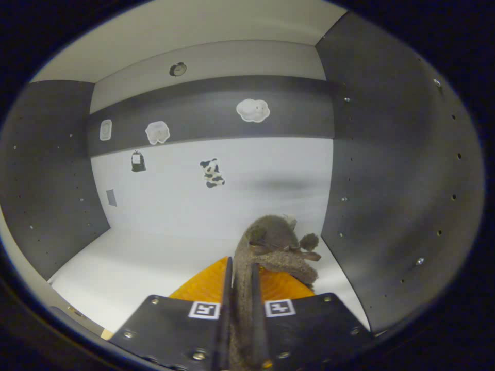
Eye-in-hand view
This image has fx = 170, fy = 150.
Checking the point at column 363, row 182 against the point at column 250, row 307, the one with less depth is the point at column 250, row 307.
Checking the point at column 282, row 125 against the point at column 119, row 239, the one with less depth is the point at column 282, row 125.
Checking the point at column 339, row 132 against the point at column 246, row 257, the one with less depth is the point at column 246, row 257.
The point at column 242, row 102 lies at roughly 22 centimeters from the camera.
